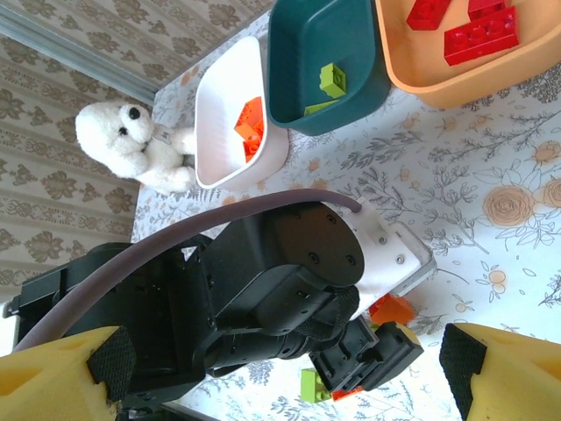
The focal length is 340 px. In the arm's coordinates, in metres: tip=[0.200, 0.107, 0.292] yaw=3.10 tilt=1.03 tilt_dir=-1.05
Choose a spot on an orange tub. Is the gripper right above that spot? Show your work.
Orange tub: pixel (412, 74)
Where the gripper would land: (506, 337)
Offset right in the image ≈ -0.026 m
Offset up in the image ≈ 0.279 m
Image right, in the arm's axes = (cos(yaw), sin(yaw)) = (cos(3.10), sin(3.10)) = (-0.999, 0.042)
Image up, in the arm's axes = (-sin(yaw), cos(yaw)) = (-0.042, -0.999)
Move = offset right × image right + offset up × image up = -0.026 × (-0.999, 0.042) + 0.279 × (-0.042, -0.999) = (0.014, -0.280) m
Goal = tip + move = (0.200, 0.107) + (0.014, -0.280) = (0.214, -0.173) m
Length of the move = √(0.014² + (-0.280)²) = 0.280 m
Lined up (within 0.02 m)? 0.280 ≥ 0.02, so no
